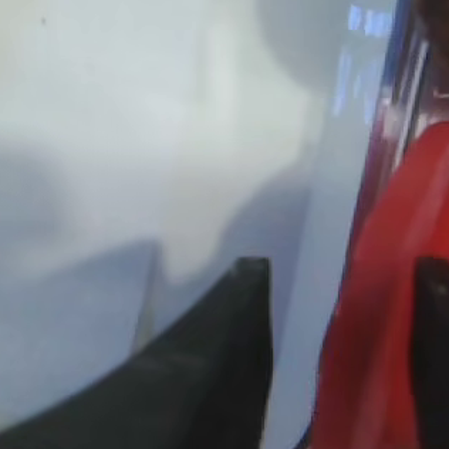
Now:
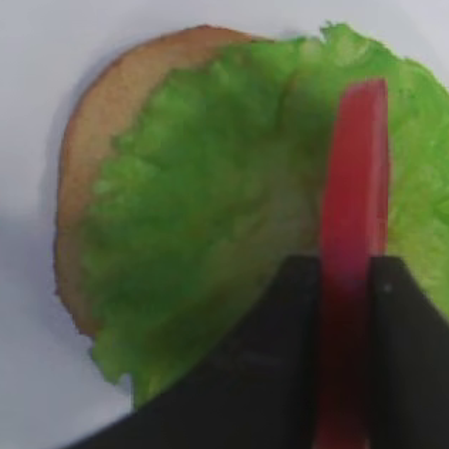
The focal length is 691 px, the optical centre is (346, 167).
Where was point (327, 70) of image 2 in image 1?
out of view
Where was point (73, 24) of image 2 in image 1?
out of view
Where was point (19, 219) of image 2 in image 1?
out of view
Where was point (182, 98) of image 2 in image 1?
out of view
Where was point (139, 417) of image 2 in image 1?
on the gripper
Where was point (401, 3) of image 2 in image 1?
out of view
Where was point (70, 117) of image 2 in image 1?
out of view
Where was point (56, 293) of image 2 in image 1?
out of view
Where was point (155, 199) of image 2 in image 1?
out of view
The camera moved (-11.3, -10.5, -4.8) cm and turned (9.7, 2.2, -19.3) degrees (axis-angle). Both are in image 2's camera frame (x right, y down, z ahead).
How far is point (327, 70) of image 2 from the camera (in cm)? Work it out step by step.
In image 1: out of view, so can't triangulate
Estimated depth ≈ 18.5 cm
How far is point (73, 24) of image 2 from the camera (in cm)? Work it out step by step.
In image 1: out of view, so can't triangulate
Estimated depth ≈ 19.4 cm
